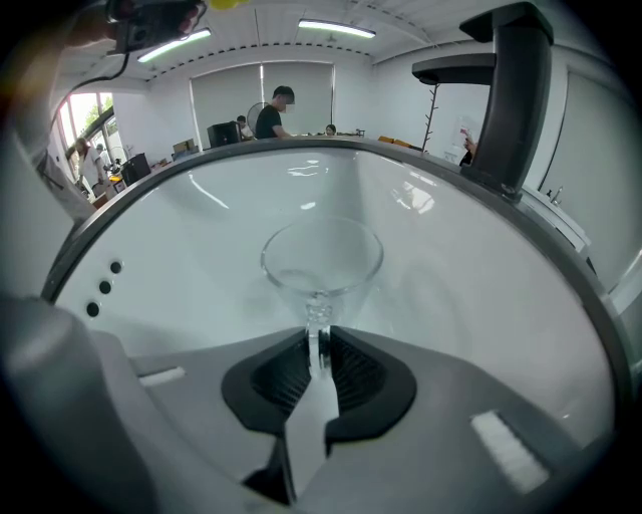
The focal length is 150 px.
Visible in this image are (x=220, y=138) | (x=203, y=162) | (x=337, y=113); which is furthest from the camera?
(x=337, y=113)

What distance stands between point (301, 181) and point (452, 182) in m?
0.203

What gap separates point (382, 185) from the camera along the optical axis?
0.597 feet

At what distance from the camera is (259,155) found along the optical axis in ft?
0.709

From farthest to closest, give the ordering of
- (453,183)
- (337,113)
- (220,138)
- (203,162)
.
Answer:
(337,113)
(220,138)
(203,162)
(453,183)

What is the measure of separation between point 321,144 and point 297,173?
0.074m

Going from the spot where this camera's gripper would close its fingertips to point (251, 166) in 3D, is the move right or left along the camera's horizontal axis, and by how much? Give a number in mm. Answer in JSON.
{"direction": "left", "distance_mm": 113}

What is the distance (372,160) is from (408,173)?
2.89 inches

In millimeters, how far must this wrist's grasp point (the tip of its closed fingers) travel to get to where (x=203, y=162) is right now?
296

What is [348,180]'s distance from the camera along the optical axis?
0.218 metres

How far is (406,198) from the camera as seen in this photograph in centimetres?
15.2

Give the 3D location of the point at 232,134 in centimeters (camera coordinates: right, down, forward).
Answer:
(-167.5, -214.4, 204.6)

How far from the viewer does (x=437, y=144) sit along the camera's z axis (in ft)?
6.072

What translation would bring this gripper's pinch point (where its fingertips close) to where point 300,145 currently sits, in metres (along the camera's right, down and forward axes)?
(-0.037, -0.242, 0.123)

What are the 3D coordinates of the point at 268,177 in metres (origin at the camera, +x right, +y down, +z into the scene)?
(-0.091, -0.121, 0.218)

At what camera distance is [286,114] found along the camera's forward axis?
289.8 cm

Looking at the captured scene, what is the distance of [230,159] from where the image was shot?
0.664 ft

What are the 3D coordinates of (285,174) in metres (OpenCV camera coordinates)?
(-0.065, -0.127, 0.224)

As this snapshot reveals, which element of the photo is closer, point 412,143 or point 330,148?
point 330,148

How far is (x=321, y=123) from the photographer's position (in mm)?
3241

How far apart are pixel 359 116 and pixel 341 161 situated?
4.617 m

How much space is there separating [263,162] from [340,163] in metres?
0.127

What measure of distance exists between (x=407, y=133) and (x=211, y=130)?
365.9 cm

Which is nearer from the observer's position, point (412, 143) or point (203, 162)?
point (203, 162)

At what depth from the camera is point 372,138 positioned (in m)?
3.276

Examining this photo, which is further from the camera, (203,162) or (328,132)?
(328,132)
